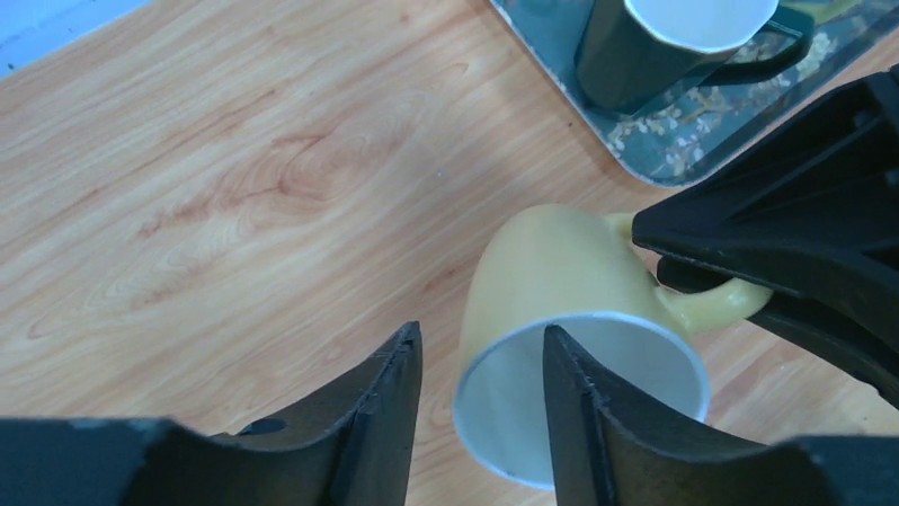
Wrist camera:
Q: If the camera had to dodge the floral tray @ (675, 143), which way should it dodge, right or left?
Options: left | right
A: left
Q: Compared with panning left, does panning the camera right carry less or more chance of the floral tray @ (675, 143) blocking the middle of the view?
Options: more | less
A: more
